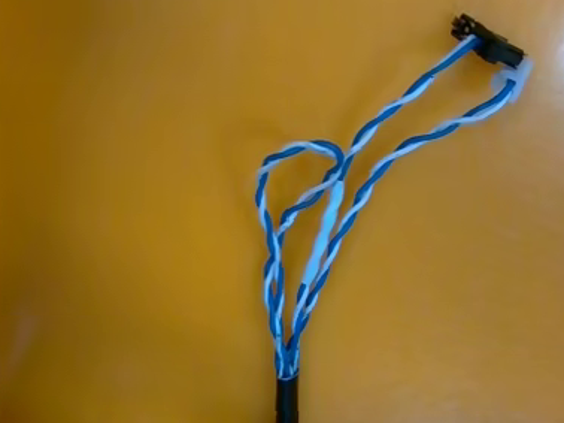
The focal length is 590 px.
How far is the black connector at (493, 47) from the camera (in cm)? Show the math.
Actual size ≈ 1.4 cm
Endpoints: (454, 21), (518, 64)
Apparent size = sqrt((518 - 454)^2 + (64 - 21)^2) = 77 px
Depth = focal length * actual size / apparent size = 590 * 1.4 / 77 = 10.7 cm
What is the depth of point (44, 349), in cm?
13.9
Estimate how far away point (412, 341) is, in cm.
13.5
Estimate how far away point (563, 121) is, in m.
0.12
